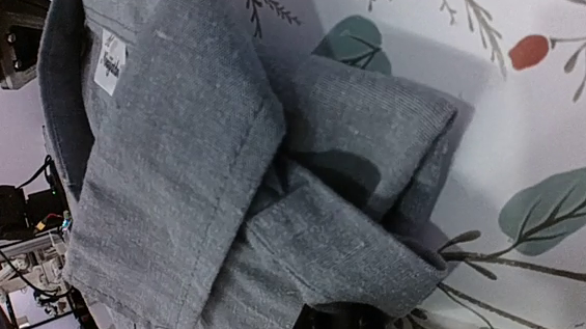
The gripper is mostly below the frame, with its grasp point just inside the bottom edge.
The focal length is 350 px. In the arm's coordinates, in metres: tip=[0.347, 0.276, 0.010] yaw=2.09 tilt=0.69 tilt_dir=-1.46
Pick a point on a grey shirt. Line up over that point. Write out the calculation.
Grey shirt: at (247, 182)
Where the gripper would land: (352, 302)
Gap right in the image ≈ -0.008 m
Gap up in the image ≈ 0.045 m
Image right, in the arm's axes = (cos(yaw), sin(yaw)) = (cos(2.09), sin(2.09)) = (-0.496, 0.868)
Image up, in the arm's axes = (-sin(yaw), cos(yaw)) = (-0.868, -0.496)
Move = gap right · image right + gap up · image up = -0.008 · (-0.496, 0.868) + 0.045 · (-0.868, -0.496) = (-0.035, -0.029) m
Target = tip + move = (0.347, 0.276) + (-0.035, -0.029) = (0.312, 0.247) m
Distance to move = √((-0.035)² + (-0.029)²) = 0.045 m
Lined up already (within 0.02 m)? 0.045 ≥ 0.02, so no
